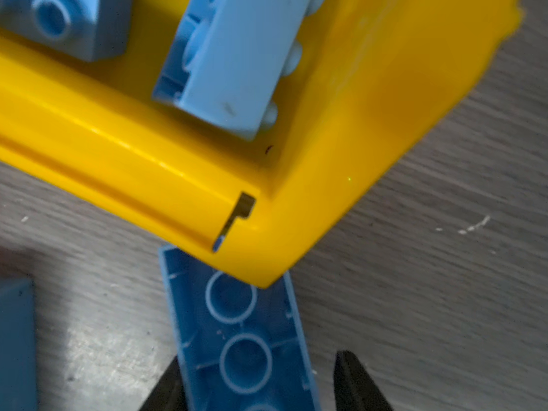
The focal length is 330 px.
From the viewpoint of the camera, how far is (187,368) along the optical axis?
0.077m

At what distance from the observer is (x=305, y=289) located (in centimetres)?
11.3

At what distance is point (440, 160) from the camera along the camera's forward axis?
0.112 meters

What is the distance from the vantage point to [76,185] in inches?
2.85

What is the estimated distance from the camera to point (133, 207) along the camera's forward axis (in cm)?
7.4

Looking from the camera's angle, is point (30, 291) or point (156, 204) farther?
point (30, 291)

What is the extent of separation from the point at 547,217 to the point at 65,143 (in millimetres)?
146

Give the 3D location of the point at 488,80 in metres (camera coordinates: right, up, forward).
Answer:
(0.072, 0.040, 0.110)

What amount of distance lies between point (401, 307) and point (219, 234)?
0.243ft

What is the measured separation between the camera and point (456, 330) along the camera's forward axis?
0.118 meters

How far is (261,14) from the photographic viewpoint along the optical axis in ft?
0.226

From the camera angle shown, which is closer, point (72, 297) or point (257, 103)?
point (257, 103)

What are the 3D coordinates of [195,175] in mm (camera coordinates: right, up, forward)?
(-16, 6, 65)

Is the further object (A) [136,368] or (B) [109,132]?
(A) [136,368]

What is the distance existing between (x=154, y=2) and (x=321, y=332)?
0.371ft

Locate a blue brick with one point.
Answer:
[249, 361]

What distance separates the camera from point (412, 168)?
11.2 cm

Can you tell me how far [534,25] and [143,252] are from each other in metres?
0.148

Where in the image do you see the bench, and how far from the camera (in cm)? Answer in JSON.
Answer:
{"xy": [532, 290], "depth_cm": 11.8}
